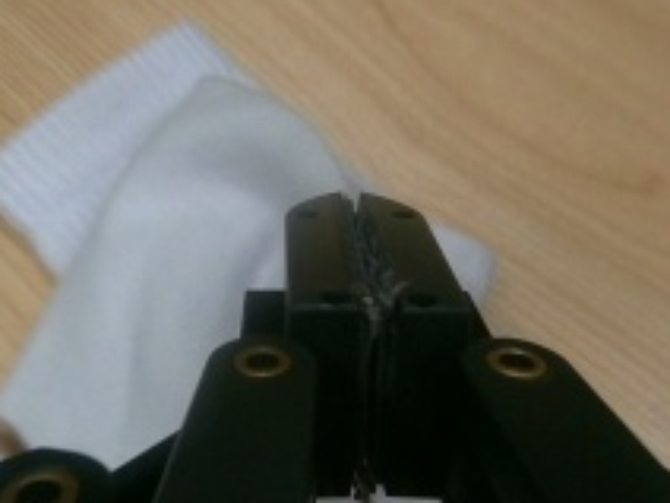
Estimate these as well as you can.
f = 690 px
Is pixel column 333, row 330 farther from the camera than pixel column 583, row 112, or is it the other way around?
pixel column 583, row 112

Which of pixel column 162, row 156 and pixel column 358, row 419 is at the front, depth-wise?
pixel column 358, row 419

closest to cam between pixel column 355, row 118 and pixel column 4, row 289?
pixel column 4, row 289

What depth does the camera see pixel column 655, row 242 at?
roughly 0.173 m

Distance, pixel column 655, row 242 to pixel column 358, row 419?
roughly 0.117 m

